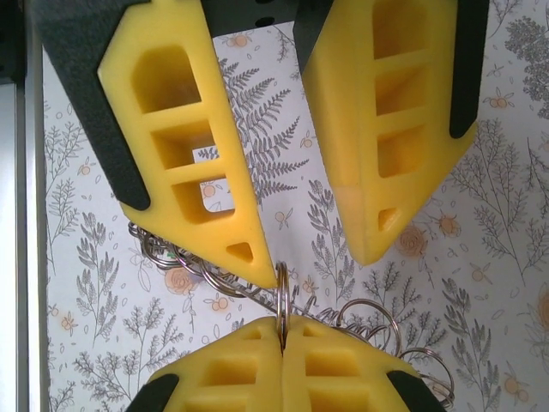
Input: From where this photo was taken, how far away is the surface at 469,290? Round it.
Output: 11 in from the camera.
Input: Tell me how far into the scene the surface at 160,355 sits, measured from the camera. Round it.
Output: 11 in.
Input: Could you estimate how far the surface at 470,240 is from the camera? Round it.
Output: Roughly 12 in from the viewpoint.
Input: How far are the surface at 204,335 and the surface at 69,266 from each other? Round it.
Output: Roughly 5 in in a straight line.
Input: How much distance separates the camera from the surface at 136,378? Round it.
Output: I'd say 10 in.
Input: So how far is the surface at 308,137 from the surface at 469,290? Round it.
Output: Roughly 8 in.
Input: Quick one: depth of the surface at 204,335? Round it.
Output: Roughly 11 in from the viewpoint.
